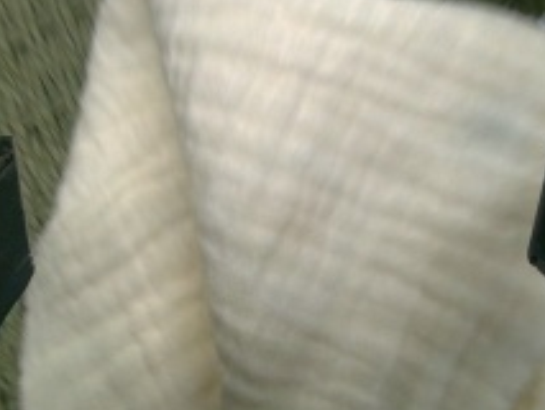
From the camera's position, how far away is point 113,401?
133 millimetres

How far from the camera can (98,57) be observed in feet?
0.531

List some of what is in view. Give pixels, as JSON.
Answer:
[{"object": "cream cloth", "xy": [341, 252]}]

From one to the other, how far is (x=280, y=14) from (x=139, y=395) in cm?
10.9

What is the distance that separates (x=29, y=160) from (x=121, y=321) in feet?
0.193

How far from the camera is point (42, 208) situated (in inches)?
6.23

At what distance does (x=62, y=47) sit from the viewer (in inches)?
6.39

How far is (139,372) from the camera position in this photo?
135 mm

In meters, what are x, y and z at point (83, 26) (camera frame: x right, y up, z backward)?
(-0.057, 0.054, -0.163)

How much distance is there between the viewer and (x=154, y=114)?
15.9 cm

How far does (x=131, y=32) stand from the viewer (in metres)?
0.162

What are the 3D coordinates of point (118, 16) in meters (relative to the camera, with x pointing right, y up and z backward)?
(-0.046, 0.057, -0.163)

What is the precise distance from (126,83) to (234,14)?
0.123 ft

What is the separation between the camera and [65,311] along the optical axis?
13.5cm
